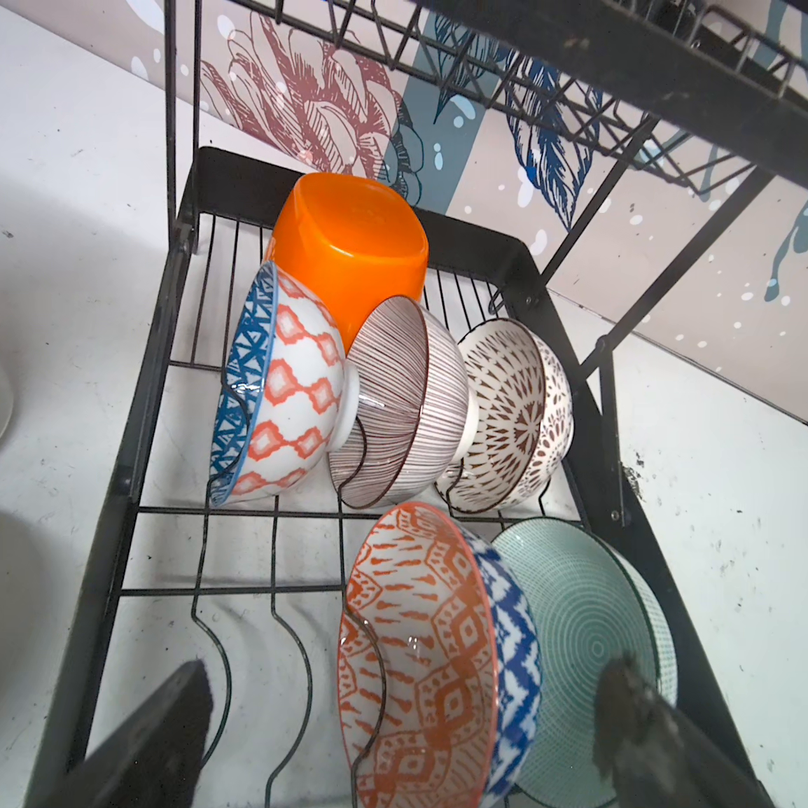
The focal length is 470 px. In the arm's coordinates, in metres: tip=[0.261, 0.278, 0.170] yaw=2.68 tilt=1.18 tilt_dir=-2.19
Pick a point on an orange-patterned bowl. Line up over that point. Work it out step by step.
Orange-patterned bowl: at (414, 582)
Spot straight below the gripper: (276, 762)
Offset right in the picture ≈ 0.053 m
Offset up in the picture ≈ 0.070 m
Picture right, in the arm's axes = (cos(yaw), sin(yaw)) = (cos(2.68), sin(2.68)) = (-0.895, 0.445)
Picture up, in the arm's axes = (-sin(yaw), cos(yaw)) = (-0.445, -0.895)
Move = offset right * picture right + offset up * picture up = 0.053 * (-0.895, 0.445) + 0.070 * (-0.445, -0.895) = (-0.079, -0.039) m
New position = tip + move = (0.261, 0.278) + (-0.079, -0.039) = (0.182, 0.239) m
Distance to move = sqrt((-0.079)^2 + (-0.039)^2) = 0.088 m
Lined up to begin with (within 0.02 m)? 0.088 >= 0.02, so no
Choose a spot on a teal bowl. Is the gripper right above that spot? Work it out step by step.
Teal bowl: at (589, 625)
Spot straight below the gripper: (276, 762)
Offset right in the picture ≈ 0.121 m
Offset up in the picture ≈ 0.044 m
Picture right, in the arm's axes = (cos(yaw), sin(yaw)) = (cos(2.68), sin(2.68)) = (-0.895, 0.445)
Picture up, in the arm's axes = (-sin(yaw), cos(yaw)) = (-0.445, -0.895)
Move = offset right * picture right + offset up * picture up = 0.121 * (-0.895, 0.445) + 0.044 * (-0.445, -0.895) = (-0.128, 0.014) m
New position = tip + move = (0.261, 0.278) + (-0.128, 0.014) = (0.133, 0.292) m
Distance to move = sqrt((-0.128)^2 + 0.014^2) = 0.129 m
Lined up (within 0.02 m)? 0.129 >= 0.02, so no
